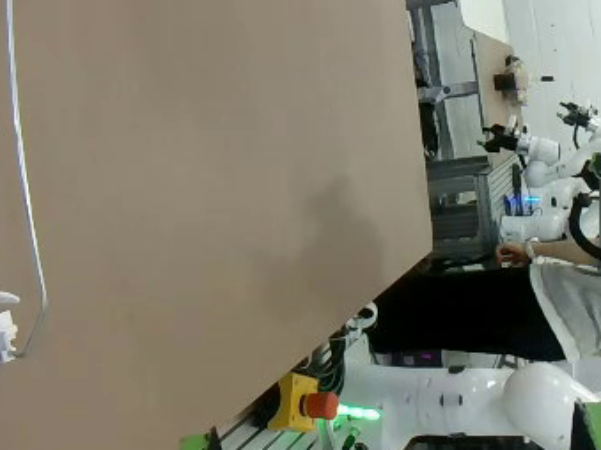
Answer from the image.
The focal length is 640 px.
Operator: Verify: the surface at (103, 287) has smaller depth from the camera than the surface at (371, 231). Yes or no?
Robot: yes
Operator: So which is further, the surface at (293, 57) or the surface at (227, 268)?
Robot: the surface at (293, 57)
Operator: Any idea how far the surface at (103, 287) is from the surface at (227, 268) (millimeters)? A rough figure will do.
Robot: around 156 mm
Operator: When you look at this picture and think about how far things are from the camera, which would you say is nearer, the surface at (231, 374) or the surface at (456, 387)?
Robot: the surface at (231, 374)
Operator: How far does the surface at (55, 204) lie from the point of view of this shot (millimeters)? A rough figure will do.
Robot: around 400 mm
